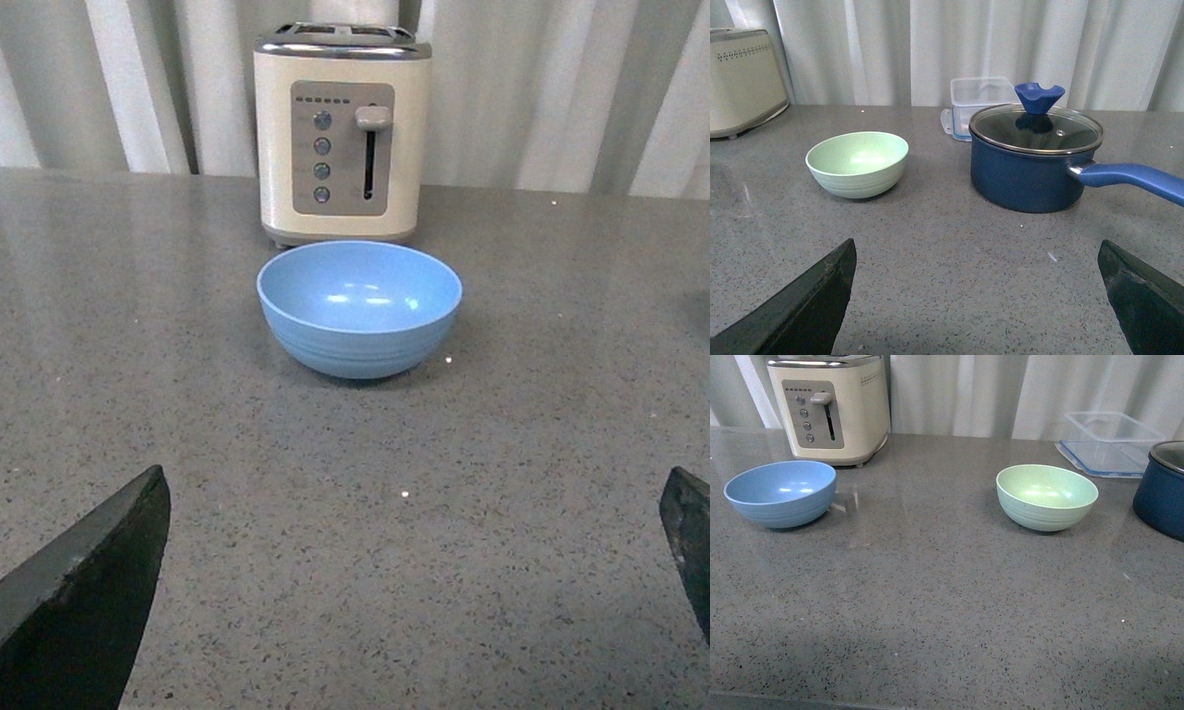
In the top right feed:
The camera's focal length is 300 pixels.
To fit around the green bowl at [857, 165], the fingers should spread 0.121 metres.
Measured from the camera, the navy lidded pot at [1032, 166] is 0.326 metres away.
